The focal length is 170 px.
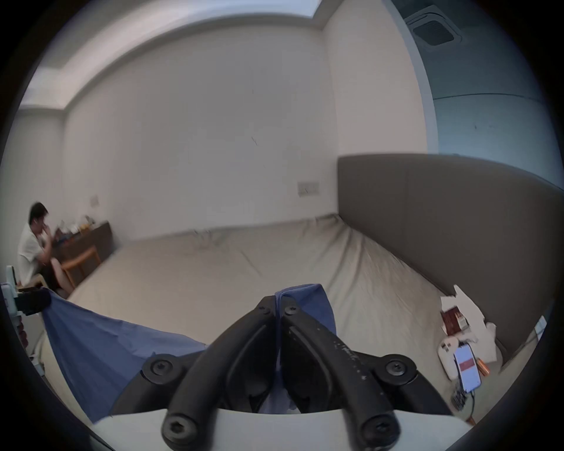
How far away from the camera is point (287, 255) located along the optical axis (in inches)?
33.86

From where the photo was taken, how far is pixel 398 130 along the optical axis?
0.610 metres

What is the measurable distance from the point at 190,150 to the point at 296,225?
1.013 metres

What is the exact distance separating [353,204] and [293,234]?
46.8 centimetres

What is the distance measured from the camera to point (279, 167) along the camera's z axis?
1.230 m

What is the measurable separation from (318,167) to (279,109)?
21.93 inches

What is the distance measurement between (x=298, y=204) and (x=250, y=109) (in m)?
0.848

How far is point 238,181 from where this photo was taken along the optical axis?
3.992 ft

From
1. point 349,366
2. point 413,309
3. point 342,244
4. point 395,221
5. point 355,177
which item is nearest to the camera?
point 349,366

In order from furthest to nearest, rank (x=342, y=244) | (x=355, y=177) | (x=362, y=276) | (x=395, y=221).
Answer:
(x=355, y=177), (x=342, y=244), (x=395, y=221), (x=362, y=276)

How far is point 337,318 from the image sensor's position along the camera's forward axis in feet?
1.509

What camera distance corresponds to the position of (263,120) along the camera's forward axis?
1093 millimetres

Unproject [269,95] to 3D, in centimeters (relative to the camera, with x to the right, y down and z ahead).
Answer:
(-9.9, -100.4, 102.5)

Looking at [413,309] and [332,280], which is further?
[332,280]

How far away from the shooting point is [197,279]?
0.700 meters

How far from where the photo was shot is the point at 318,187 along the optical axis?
132.4 cm

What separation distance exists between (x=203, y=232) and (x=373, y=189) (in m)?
1.257

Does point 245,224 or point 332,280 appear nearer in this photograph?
point 332,280

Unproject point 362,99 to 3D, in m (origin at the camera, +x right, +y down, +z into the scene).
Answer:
(0.515, -0.804, 0.783)

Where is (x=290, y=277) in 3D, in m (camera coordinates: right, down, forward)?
(0.035, 0.220, 0.686)

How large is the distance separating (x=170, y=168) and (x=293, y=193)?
3.357 feet

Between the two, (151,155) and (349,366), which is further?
(151,155)

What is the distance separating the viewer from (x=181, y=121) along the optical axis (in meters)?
0.978
